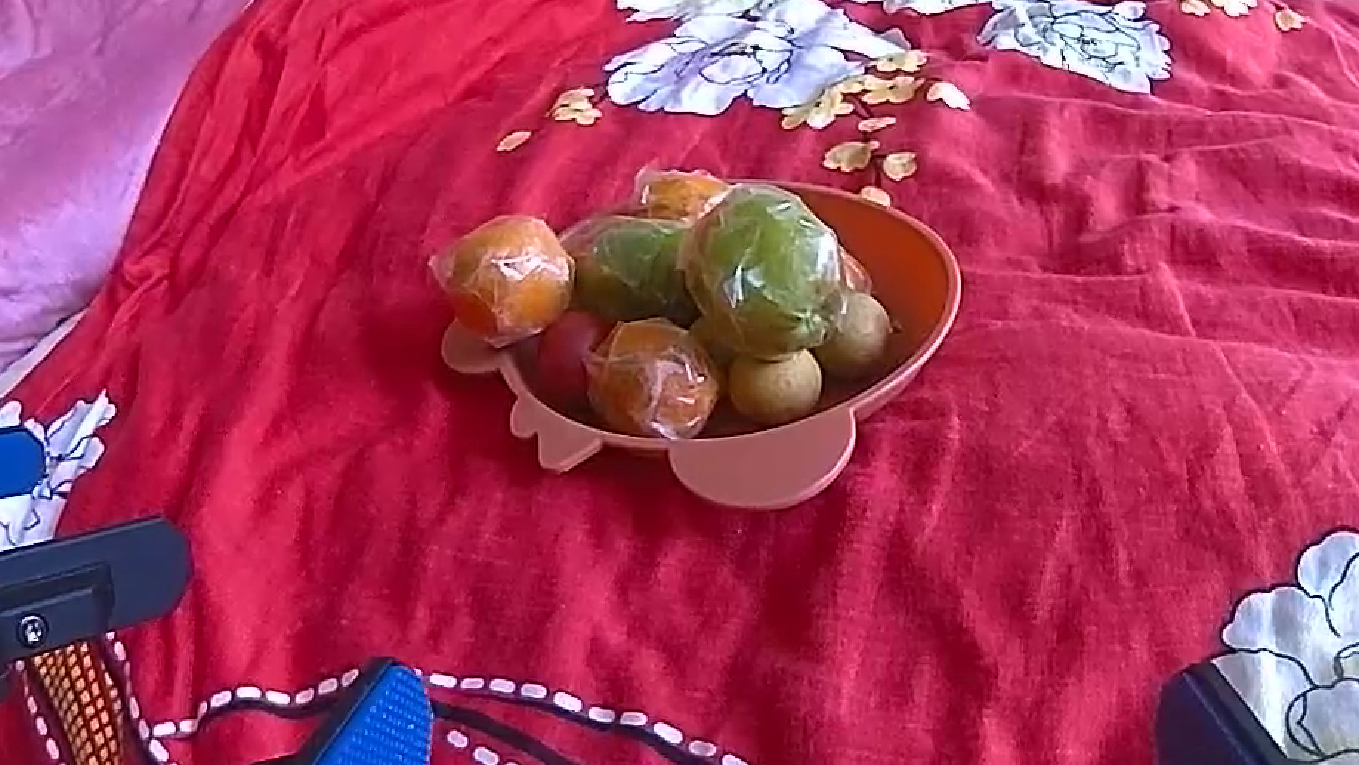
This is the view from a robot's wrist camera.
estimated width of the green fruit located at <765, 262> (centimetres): 4
